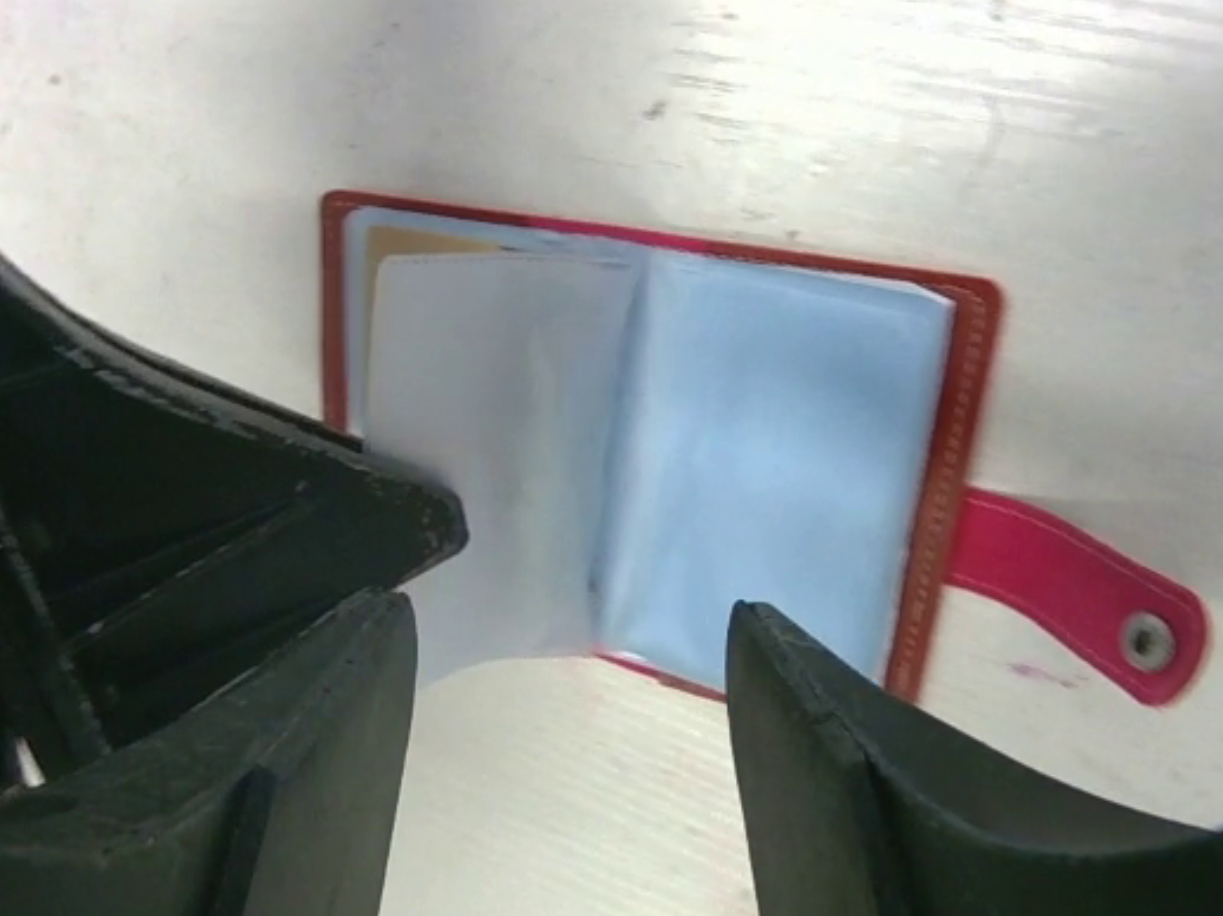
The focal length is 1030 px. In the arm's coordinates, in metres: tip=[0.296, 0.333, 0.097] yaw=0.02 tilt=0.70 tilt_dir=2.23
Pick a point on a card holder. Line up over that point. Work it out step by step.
Card holder: at (688, 407)
Going straight down, the gripper lands at: (740, 465)
Offset right in the image: about -0.013 m
Offset up in the image: about 0.011 m
Image right, in the arm's axes = (cos(yaw), sin(yaw)) = (cos(0.02), sin(0.02)) = (1.000, 0.020)
Image up, in the arm's axes = (-sin(yaw), cos(yaw)) = (-0.020, 1.000)
Move = offset right * image right + offset up * image up = -0.013 * (1.000, 0.020) + 0.011 * (-0.020, 1.000) = (-0.013, 0.011) m
Target = tip + move = (0.296, 0.333) + (-0.013, 0.011) = (0.283, 0.344) m
Length of the move = sqrt((-0.013)^2 + 0.011^2) = 0.017 m
Lined up already (within 0.02 m)? 0.017 < 0.02, so yes
